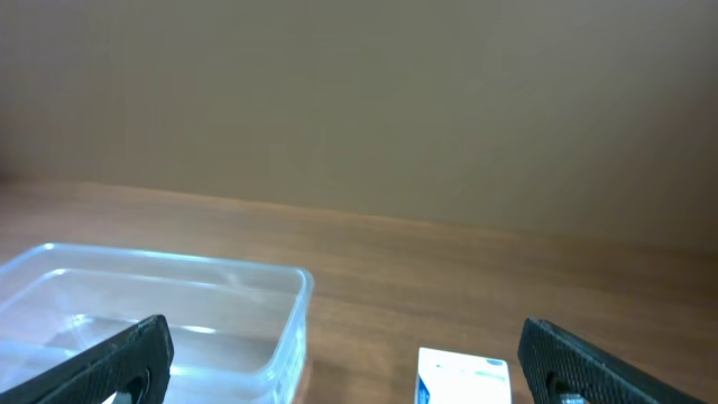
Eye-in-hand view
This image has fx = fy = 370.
Q: My hand camera: how far up or down to the white box at <460, 379> from my aim?
A: Down 203 mm.
Q: Looking at the image, how far left or right of the fingertips is the white box at <460, 379>?
A: Right 91 mm.
Q: Would a 300 mm advance of the TCP along its approach vector fall short of the white box at <460, 379>?
A: No.
